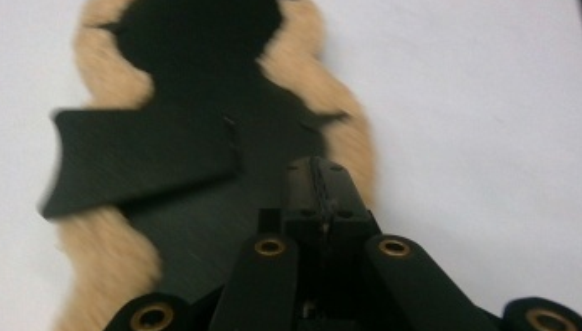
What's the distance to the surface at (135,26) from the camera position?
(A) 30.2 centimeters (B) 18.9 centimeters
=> (B)
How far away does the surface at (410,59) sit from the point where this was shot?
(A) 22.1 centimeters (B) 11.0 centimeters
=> (A)
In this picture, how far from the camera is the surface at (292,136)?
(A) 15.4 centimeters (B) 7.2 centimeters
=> (A)
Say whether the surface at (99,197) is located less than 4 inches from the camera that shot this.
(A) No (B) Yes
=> (A)
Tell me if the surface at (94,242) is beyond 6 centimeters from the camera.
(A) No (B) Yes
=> (B)
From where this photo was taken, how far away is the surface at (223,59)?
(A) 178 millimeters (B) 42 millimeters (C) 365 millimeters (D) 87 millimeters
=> (A)
